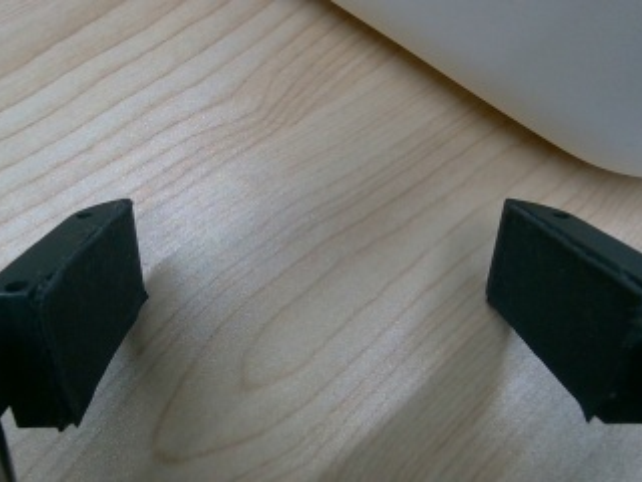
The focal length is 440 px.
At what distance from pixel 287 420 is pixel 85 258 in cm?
5.7

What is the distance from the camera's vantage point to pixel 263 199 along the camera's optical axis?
11.7cm

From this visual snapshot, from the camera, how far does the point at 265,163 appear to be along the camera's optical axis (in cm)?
12.1

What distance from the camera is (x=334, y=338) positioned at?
0.348 feet

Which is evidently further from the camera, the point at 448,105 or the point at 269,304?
the point at 448,105

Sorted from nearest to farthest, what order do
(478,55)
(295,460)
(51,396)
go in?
(51,396), (295,460), (478,55)

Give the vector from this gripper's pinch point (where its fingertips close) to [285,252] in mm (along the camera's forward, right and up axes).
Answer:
(5, -6, -7)

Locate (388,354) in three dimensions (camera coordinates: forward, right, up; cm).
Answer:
(10.6, 1.6, -2.7)

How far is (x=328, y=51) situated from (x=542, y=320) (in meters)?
0.100

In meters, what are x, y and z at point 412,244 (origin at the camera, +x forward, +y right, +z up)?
(0.118, 0.024, -0.001)

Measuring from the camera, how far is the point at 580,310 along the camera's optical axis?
0.252 feet

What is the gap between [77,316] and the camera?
2.71 inches

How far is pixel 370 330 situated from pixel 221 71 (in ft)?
0.289

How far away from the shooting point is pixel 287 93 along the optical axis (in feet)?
0.428

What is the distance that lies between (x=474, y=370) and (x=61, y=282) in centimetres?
9.1

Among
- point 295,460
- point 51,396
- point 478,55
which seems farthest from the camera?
point 478,55

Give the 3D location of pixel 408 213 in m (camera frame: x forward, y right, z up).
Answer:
(0.121, 0.024, 0.007)

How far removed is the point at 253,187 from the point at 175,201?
0.070 ft

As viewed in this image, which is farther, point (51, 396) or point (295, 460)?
point (295, 460)

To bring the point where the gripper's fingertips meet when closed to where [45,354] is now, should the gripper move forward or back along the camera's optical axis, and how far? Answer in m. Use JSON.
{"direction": "back", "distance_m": 0.046}

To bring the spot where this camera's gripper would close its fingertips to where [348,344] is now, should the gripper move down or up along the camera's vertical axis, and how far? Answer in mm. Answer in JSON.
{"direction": "down", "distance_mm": 29}

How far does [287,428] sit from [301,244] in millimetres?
45

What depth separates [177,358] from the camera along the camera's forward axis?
10.0cm

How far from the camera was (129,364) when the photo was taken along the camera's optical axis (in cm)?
9.8

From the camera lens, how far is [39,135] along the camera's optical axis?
0.117 metres

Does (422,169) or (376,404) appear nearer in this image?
(376,404)

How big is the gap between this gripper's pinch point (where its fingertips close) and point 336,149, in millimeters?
29
